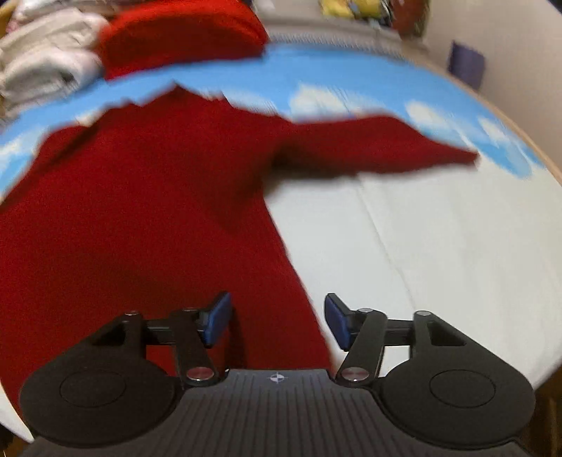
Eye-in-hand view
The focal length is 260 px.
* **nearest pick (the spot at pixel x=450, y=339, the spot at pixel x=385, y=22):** the spot at pixel x=450, y=339
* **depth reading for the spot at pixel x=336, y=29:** 1056 millimetres
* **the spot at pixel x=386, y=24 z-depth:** 1070 millimetres
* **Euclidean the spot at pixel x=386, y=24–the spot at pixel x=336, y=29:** 349 millimetres
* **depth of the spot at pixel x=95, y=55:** 594 millimetres
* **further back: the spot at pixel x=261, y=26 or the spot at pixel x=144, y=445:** the spot at pixel x=261, y=26
